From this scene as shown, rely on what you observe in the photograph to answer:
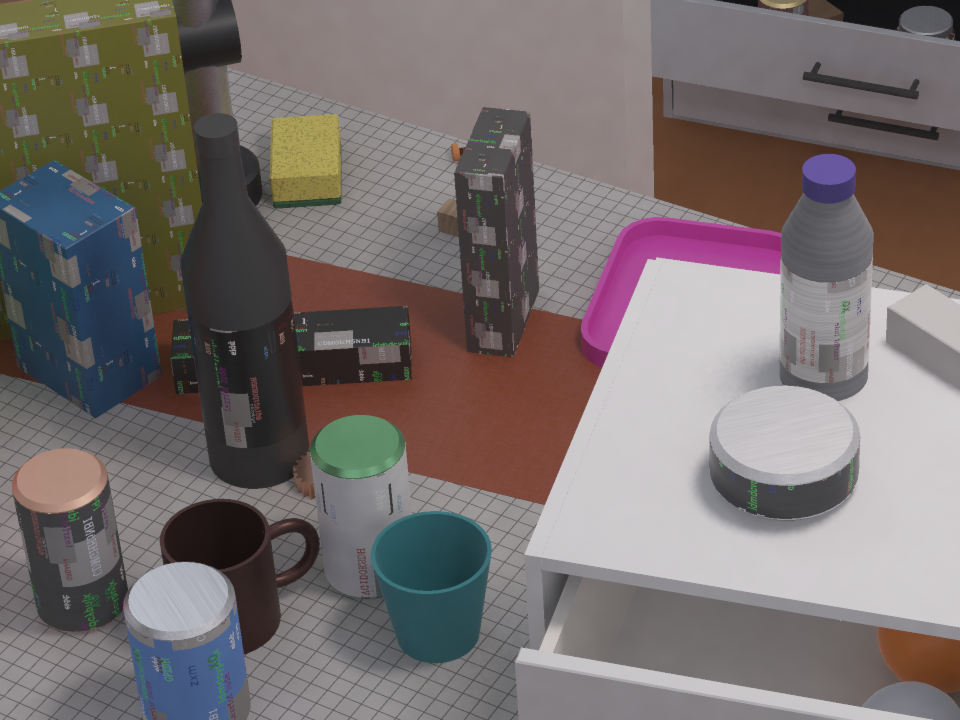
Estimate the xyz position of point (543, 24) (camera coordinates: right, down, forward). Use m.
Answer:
(0.075, -0.395, 3.479)

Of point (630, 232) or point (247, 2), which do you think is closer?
point (630, 232)

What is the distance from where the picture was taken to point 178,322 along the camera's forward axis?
2295 millimetres

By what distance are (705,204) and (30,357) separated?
6.016 feet

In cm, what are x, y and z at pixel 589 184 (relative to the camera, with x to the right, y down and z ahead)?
(9.2, -14.7, 247.0)

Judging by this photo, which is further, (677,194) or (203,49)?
(677,194)

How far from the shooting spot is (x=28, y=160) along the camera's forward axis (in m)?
2.249

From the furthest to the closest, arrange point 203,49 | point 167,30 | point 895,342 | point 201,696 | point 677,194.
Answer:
point 677,194 > point 203,49 > point 167,30 > point 201,696 > point 895,342

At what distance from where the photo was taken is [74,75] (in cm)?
221.1

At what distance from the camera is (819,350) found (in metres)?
1.720

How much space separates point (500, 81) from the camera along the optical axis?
11.712 feet

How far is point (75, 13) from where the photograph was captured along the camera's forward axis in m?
2.207

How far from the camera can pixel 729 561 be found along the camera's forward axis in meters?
1.643

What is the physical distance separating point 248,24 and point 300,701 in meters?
1.856

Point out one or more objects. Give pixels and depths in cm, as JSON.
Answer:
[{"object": "sponge", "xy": [305, 161], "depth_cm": 246.0}, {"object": "bottle", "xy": [826, 283], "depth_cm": 168.8}]

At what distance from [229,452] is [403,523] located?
0.631 ft

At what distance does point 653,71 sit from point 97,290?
1.848 m

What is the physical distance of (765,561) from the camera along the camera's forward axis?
1.641 m
